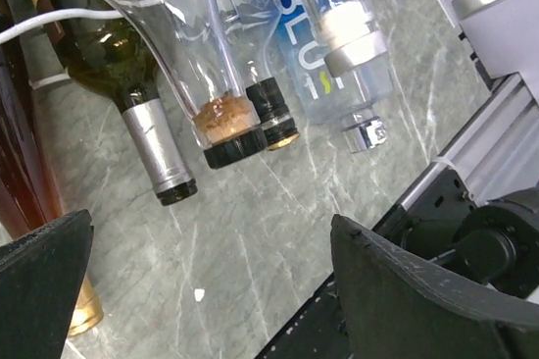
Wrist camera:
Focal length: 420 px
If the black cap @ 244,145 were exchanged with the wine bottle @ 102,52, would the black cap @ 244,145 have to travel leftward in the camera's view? yes
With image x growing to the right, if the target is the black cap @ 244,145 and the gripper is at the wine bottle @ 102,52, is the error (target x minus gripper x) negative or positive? positive
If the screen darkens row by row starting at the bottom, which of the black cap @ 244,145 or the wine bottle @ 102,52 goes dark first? the black cap
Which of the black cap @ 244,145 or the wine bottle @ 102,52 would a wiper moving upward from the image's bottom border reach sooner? the black cap
